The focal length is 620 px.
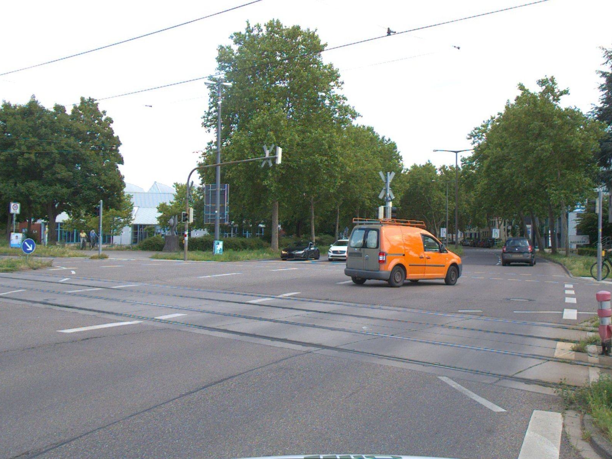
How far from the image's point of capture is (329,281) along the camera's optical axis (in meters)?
20.1

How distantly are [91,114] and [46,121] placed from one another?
18.9ft

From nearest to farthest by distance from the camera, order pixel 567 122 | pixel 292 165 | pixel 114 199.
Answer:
pixel 567 122
pixel 292 165
pixel 114 199

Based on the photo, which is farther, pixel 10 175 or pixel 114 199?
pixel 114 199

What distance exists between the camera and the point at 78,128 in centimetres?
5295

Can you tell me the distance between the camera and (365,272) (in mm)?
17822

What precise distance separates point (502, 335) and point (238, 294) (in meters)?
7.70

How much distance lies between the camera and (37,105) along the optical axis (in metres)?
52.7

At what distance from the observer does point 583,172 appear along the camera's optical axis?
162 feet

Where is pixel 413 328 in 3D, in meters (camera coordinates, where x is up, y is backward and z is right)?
(-1.61, -10.47, 1.83)

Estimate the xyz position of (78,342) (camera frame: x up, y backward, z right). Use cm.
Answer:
(-145, -836, -305)

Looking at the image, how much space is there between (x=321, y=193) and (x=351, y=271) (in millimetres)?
47377

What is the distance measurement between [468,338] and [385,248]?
27.9 ft

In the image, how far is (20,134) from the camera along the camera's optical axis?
164ft

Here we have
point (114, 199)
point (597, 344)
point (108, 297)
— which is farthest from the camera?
point (114, 199)

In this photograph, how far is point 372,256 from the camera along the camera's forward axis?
1775 centimetres

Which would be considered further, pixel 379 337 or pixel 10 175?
pixel 10 175

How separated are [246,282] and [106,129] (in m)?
42.7

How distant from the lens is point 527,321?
11578mm

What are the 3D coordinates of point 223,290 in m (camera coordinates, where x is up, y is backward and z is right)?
(-1.59, -16.97, -2.26)

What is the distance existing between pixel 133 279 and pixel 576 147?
1251 inches

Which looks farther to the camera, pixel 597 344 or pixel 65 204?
pixel 65 204

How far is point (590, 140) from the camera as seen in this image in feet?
134
